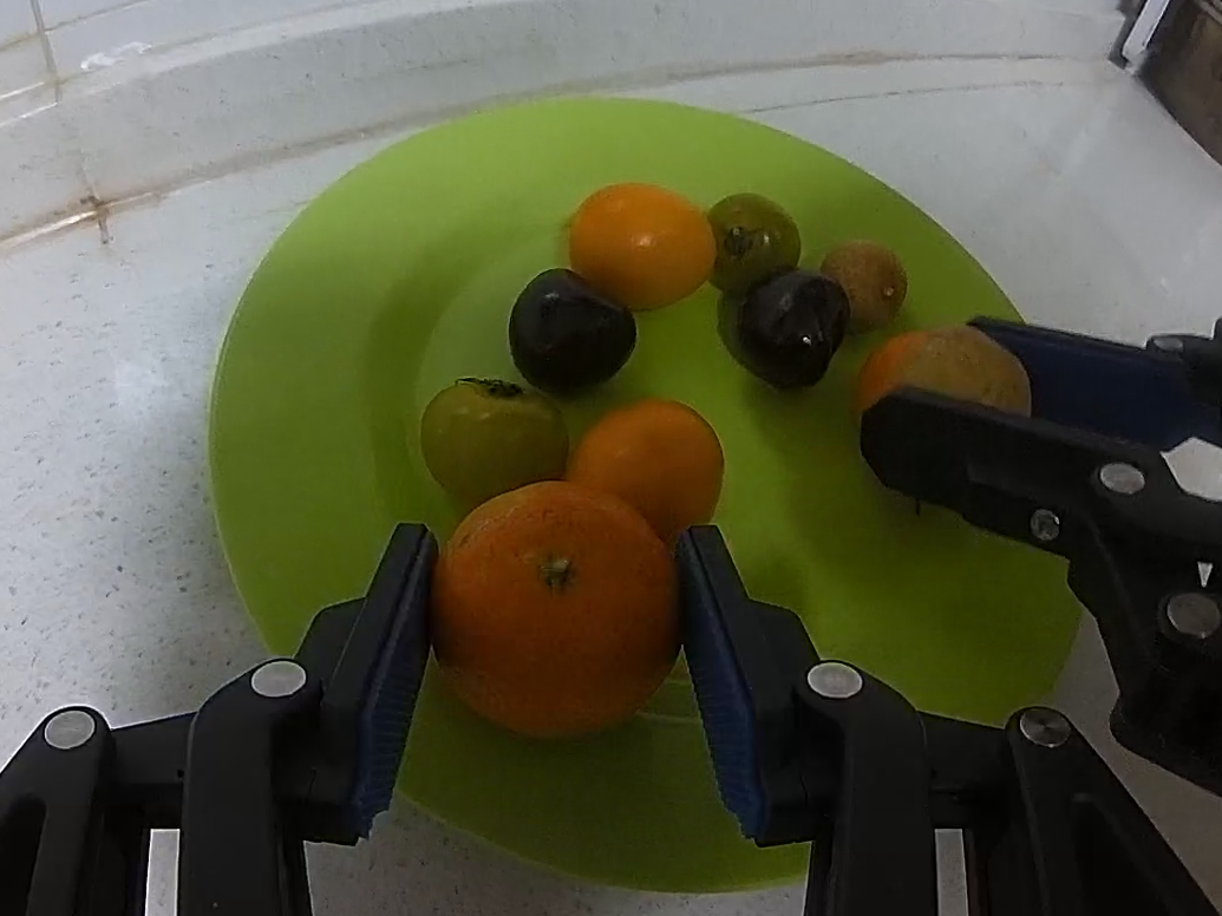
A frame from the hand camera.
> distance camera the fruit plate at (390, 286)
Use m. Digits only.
0.177
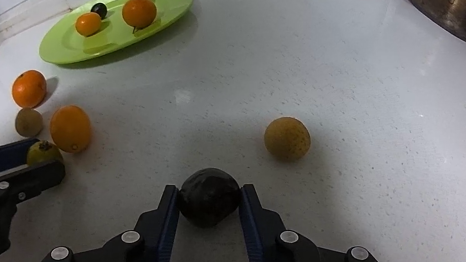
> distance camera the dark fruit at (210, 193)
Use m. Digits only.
0.107
